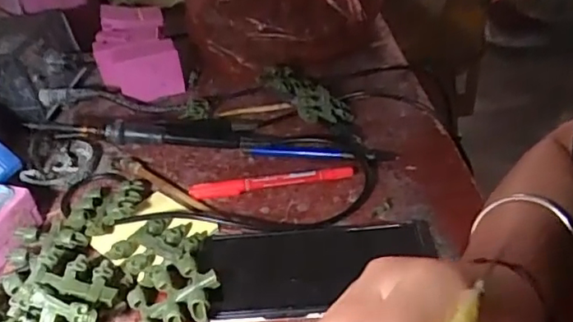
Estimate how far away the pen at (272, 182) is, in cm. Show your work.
Edge pixels: (189, 193), (355, 173)
Physical span across the view ≈ 14.4 cm
Span in the image = √((355 - 189)² + (193 - 173)²) = 167 px
Focal length ≈ 550 px
Depth = focal length × physical span / span in the image = 550 × 14.4 / 167 = 47.4 cm
